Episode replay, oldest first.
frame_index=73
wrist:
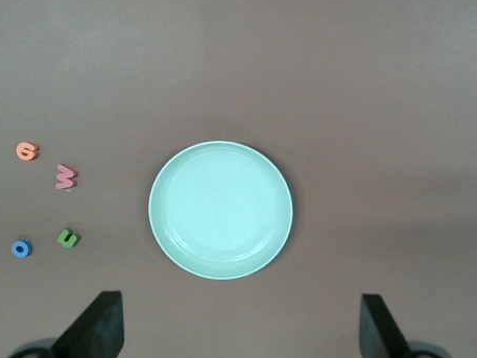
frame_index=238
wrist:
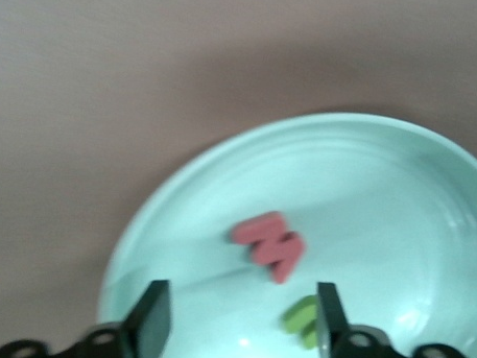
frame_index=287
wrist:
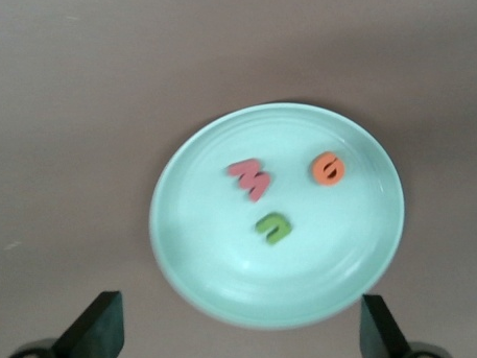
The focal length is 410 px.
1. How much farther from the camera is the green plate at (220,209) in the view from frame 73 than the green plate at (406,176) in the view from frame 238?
38.8 centimeters
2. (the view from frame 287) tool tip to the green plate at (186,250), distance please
approx. 18.4 centimeters
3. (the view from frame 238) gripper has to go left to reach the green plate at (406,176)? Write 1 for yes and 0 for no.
0
